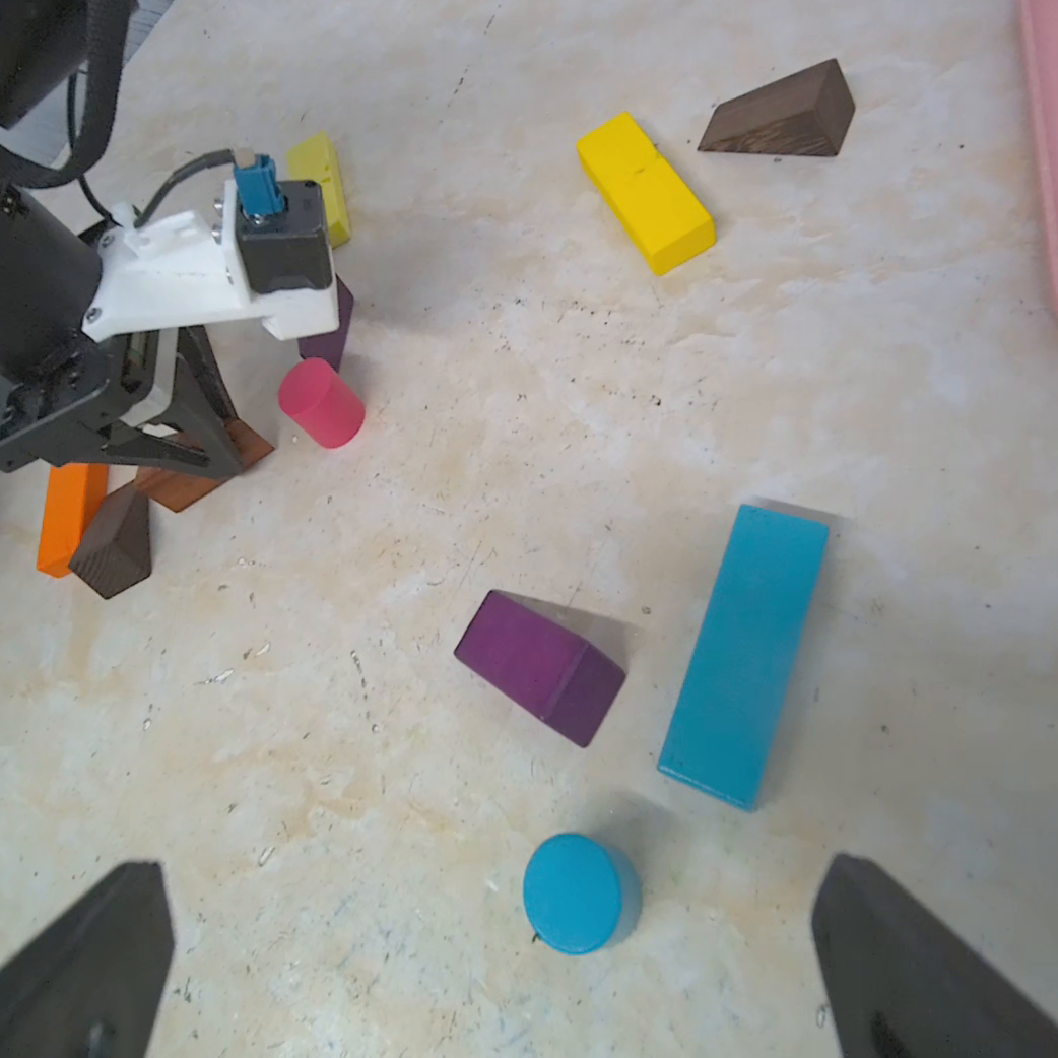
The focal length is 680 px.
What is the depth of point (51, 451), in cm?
25.4
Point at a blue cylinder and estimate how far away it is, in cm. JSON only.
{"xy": [580, 895], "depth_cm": 19.3}
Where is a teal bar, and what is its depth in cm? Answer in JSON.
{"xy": [745, 653], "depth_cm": 21.9}
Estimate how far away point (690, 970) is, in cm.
20.1
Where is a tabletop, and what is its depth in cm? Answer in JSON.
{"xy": [1013, 683], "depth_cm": 20.0}
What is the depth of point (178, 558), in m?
0.345
